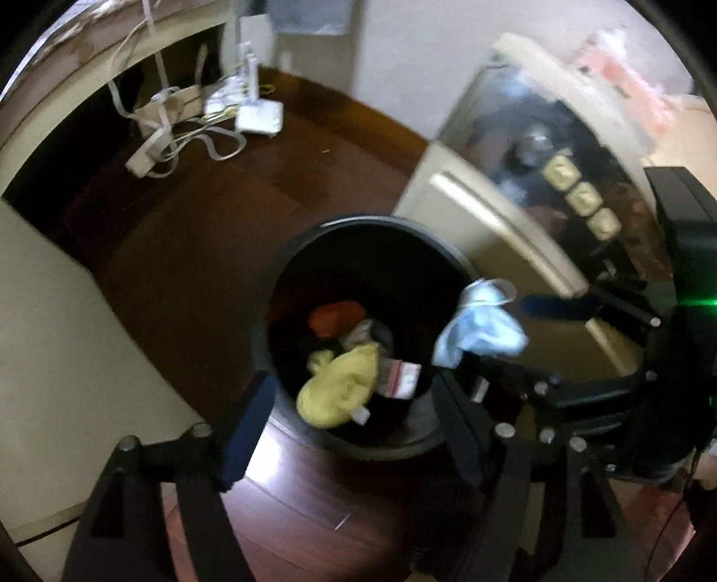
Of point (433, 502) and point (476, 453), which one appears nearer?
point (476, 453)

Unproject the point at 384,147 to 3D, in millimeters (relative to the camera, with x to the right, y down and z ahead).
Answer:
(87, -404, 619)

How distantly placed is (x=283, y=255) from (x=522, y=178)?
0.235 meters

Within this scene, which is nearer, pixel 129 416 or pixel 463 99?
pixel 463 99

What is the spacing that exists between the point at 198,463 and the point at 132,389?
0.332 metres

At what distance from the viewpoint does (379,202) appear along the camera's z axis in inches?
22.59

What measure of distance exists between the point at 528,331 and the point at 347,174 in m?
0.497

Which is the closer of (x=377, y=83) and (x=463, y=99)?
(x=463, y=99)

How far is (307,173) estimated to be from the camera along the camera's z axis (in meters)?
0.565

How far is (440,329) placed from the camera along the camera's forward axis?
1.143ft

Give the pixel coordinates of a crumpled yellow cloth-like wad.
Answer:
(340,389)

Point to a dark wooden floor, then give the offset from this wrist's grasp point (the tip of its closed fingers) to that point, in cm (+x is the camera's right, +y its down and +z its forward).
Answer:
(201, 223), offset (-30.7, -20.3, 35.9)

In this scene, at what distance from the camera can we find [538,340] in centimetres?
31.2

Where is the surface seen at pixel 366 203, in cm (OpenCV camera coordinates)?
(3.6, -22.0, 56.7)

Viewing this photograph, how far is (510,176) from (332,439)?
28.1cm

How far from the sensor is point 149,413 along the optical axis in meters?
0.262

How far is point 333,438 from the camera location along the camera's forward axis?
8.27 inches

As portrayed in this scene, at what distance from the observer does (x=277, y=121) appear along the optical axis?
0.568 metres

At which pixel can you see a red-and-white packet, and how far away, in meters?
[403,378], 0.341 meters

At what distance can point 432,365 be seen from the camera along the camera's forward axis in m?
0.349
